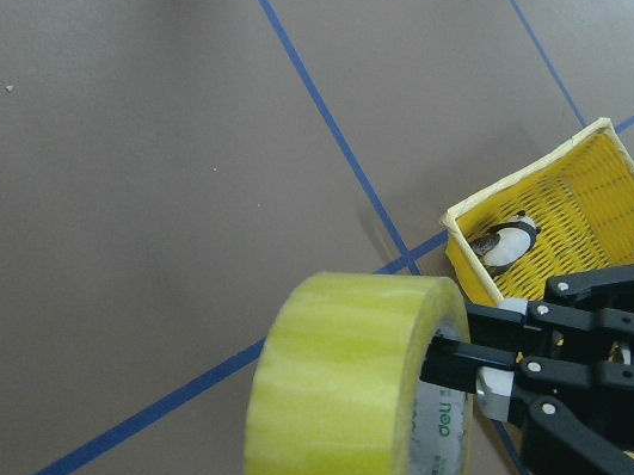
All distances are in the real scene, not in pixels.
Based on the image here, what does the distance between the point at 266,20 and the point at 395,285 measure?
386mm

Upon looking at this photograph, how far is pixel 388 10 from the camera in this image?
59.5 centimetres

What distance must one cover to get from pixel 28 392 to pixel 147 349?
72mm

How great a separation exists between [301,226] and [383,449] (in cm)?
30.7

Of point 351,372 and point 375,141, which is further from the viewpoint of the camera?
point 375,141

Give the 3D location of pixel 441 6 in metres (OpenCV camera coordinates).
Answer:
(0.145, -0.271, 0.649)

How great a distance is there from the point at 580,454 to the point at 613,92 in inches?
30.68

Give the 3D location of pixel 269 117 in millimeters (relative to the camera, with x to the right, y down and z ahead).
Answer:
(-40, -101, 466)

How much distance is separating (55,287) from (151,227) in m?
0.073

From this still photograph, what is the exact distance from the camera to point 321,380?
0.161 meters

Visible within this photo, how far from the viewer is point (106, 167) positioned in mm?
378

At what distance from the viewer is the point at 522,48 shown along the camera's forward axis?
2.339 ft

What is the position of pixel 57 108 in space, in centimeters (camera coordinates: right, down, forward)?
(-17.7, -8.8, 37.4)

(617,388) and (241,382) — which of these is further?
(241,382)

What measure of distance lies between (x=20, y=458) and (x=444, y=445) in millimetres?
229

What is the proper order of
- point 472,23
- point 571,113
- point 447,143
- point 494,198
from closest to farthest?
point 494,198, point 447,143, point 472,23, point 571,113

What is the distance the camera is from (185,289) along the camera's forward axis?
38.1 centimetres

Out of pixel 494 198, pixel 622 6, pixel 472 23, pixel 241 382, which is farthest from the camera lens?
pixel 622 6

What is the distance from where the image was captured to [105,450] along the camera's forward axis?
0.324 metres

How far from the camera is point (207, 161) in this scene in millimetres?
421

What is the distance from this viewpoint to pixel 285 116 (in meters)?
0.475

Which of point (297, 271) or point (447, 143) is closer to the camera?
point (297, 271)

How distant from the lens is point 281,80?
0.486m
